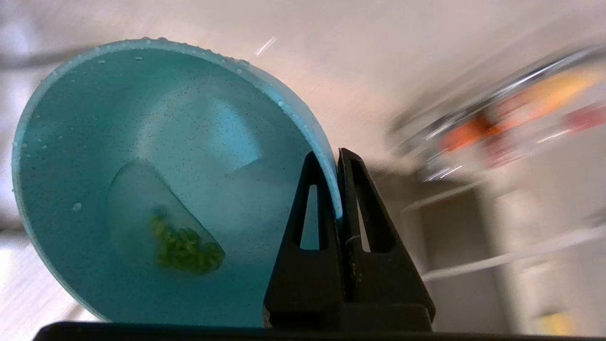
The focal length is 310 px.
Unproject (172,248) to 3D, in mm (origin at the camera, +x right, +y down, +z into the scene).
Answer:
(-70, 41, 160)

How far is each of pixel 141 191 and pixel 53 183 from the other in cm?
3.7

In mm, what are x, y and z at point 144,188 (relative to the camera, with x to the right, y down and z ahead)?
(-84, 9, 159)

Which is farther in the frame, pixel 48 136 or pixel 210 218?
pixel 210 218

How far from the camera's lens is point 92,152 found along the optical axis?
139 mm

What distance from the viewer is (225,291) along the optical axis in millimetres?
159

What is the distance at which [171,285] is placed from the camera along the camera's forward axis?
0.154 m

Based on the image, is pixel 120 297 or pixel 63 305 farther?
pixel 63 305

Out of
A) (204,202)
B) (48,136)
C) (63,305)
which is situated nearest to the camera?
(48,136)

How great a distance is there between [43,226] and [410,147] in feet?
1.810

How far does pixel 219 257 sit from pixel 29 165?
9.2 cm

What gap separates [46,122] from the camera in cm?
11.6

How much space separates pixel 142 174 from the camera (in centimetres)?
15.8

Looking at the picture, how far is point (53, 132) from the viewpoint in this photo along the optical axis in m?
0.120

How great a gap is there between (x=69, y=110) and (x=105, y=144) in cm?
2.5

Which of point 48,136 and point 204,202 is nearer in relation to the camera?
point 48,136

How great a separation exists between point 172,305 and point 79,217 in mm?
60

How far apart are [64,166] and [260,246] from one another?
9.7 cm

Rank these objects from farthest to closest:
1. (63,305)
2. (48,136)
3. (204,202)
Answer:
(63,305)
(204,202)
(48,136)

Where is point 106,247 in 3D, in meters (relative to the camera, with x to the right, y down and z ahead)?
(-0.096, 0.037, 0.146)

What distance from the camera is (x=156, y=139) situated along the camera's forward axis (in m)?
0.153

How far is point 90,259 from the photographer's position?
13.9 centimetres

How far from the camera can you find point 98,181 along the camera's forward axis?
146mm
